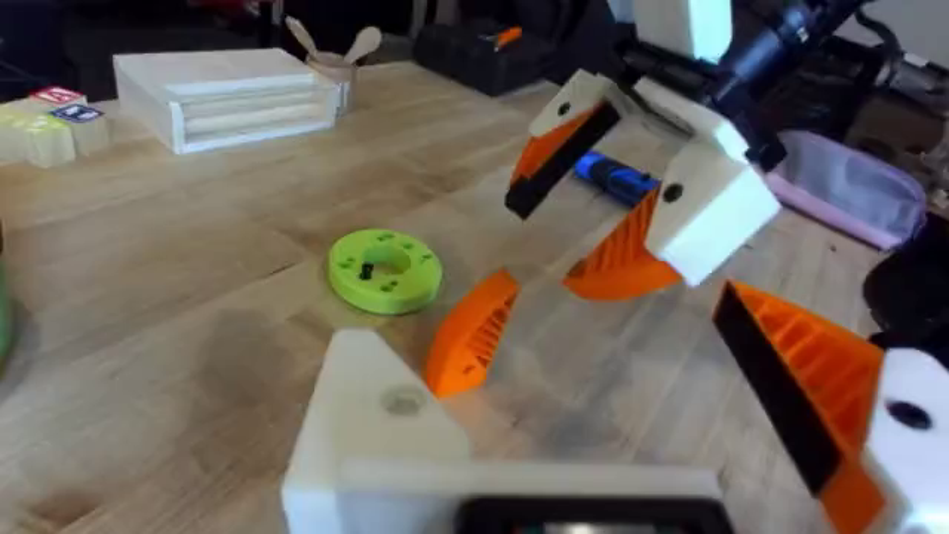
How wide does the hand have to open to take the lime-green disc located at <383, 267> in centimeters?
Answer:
8.8 cm
